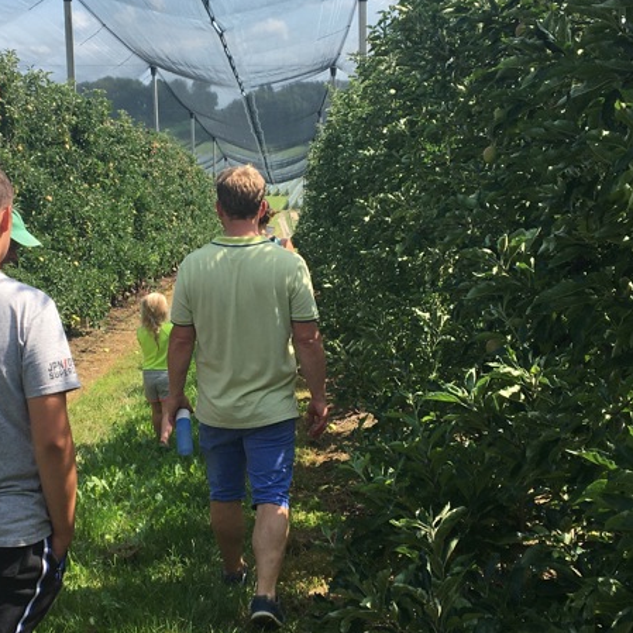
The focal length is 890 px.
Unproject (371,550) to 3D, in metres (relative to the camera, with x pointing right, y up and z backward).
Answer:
(0.15, -0.64, -2.47)

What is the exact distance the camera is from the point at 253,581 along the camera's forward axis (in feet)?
12.9

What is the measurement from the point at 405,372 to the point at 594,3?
10.2 ft

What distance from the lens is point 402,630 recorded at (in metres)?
2.07

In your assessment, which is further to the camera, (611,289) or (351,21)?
(351,21)

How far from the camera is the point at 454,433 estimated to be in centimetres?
247

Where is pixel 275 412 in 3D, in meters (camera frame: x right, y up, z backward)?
(-0.16, -0.38, -3.50)

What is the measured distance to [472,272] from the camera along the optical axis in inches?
100

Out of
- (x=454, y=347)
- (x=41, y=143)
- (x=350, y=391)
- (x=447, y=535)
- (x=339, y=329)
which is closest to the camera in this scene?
(x=447, y=535)

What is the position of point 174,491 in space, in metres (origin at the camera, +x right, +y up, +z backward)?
(-0.84, -1.03, -5.20)

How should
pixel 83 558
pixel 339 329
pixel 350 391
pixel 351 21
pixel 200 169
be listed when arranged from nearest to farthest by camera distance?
1. pixel 83 558
2. pixel 350 391
3. pixel 339 329
4. pixel 351 21
5. pixel 200 169

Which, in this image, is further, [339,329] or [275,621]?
[339,329]

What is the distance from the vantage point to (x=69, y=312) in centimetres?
1176

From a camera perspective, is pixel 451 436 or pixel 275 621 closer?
pixel 451 436

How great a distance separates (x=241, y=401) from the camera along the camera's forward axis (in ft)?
11.5

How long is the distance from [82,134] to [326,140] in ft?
16.1

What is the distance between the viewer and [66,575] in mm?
3999

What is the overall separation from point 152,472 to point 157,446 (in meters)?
0.72

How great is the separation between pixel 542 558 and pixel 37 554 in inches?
47.0

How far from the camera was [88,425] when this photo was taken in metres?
7.34

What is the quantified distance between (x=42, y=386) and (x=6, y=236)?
18.1 inches

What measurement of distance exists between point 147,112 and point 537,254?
2110 cm

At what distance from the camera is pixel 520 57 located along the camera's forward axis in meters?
1.78
